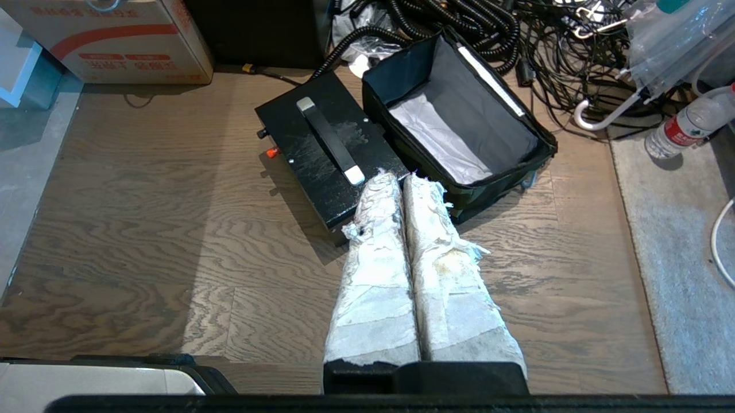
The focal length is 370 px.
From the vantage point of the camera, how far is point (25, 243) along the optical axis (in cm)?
73.1

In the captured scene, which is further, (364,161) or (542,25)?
(542,25)

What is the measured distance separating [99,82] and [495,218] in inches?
37.14

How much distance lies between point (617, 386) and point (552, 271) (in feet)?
0.703

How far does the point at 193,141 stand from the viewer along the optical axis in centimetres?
80.8

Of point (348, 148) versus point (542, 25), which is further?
point (542, 25)

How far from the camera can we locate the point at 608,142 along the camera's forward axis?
78.7cm

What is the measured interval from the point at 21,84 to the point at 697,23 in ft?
3.994

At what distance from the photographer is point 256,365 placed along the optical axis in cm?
64.8

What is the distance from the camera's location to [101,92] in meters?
0.861

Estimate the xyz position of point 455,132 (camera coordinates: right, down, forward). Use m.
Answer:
(0.186, -0.167, 0.805)

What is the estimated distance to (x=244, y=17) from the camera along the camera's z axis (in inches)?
29.00

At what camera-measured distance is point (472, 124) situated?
78.1 centimetres

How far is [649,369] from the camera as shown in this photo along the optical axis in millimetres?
651

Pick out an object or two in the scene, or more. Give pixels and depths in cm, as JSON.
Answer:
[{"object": "case", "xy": [321, 155], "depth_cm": 62.5}, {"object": "bag", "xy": [459, 108], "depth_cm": 79.2}]

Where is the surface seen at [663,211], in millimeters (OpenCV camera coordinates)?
(590, 4, 738)

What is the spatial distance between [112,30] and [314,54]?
39.0 cm
